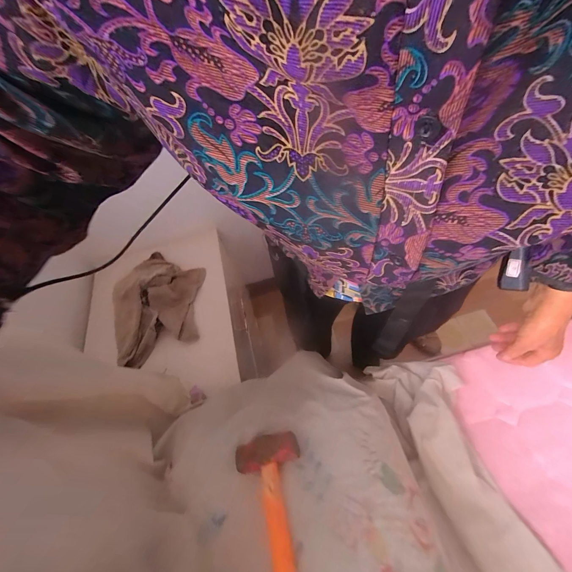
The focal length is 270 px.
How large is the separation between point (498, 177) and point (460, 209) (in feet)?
0.07

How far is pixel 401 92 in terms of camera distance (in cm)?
12.0

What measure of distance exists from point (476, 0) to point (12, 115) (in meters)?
0.25

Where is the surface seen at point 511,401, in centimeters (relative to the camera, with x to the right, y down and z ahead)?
(43.7, 22.3, 52.2)

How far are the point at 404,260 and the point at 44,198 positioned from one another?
0.960 ft

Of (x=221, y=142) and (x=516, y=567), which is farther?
(x=516, y=567)

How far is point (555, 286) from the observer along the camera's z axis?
323 mm

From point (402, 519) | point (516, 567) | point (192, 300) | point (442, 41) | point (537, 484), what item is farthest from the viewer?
point (192, 300)

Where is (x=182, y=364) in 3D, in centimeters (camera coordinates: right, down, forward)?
(-24.6, 18.5, 63.9)

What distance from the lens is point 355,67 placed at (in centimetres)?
11.4

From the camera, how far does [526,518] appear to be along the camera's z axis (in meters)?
0.44

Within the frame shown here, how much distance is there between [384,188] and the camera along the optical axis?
0.492 ft

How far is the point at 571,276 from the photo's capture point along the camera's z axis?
0.30 meters

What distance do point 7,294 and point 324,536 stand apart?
0.45 m

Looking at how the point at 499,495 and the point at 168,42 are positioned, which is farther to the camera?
the point at 499,495

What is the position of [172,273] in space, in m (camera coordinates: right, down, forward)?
(-0.308, -0.033, 0.730)

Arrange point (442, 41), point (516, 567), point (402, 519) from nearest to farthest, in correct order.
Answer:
point (442, 41) → point (402, 519) → point (516, 567)

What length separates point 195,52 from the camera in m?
0.13

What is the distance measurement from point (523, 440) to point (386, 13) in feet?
2.21

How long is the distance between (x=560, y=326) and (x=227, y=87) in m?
0.46

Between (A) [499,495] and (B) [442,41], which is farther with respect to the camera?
(A) [499,495]

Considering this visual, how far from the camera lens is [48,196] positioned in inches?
9.04

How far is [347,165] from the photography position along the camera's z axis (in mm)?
148
